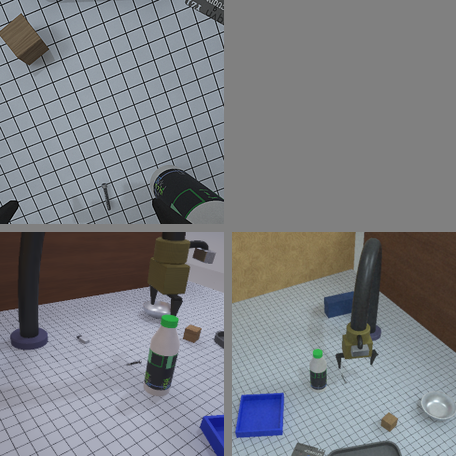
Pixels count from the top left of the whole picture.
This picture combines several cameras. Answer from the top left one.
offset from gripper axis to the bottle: 9.8 centimeters right, 1.7 centimeters down.
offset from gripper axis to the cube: 7.5 centimeters left, 14.1 centimeters up.
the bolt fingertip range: 12.8 centimeters.
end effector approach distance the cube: 8.6 centimeters.
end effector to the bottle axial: 1.3 centimeters.
